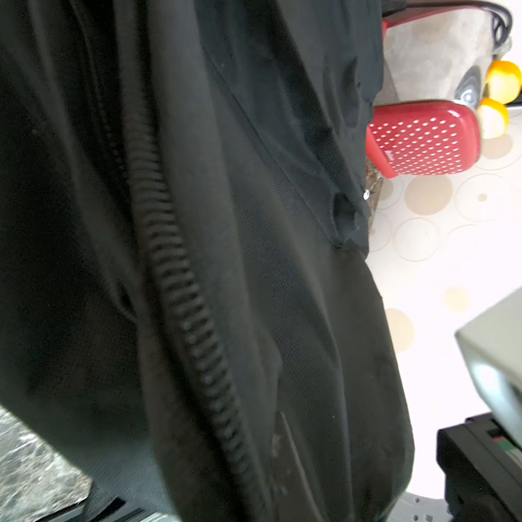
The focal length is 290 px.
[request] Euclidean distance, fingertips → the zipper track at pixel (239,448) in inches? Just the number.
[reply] 1.6
